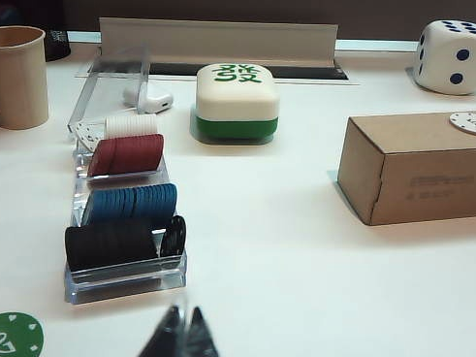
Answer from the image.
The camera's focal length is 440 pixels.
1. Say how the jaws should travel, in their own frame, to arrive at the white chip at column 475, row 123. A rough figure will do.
right by 0.21 m, down by 0.08 m, forward by 0.26 m
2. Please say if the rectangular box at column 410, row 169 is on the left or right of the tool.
right
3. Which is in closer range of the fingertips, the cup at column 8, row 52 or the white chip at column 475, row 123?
the white chip
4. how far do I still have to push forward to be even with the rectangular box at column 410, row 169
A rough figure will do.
0.22 m
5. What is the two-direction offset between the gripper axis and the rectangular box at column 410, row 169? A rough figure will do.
right by 0.15 m, down by 0.09 m
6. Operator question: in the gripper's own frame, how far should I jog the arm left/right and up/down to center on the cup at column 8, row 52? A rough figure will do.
left by 0.20 m, down by 0.04 m
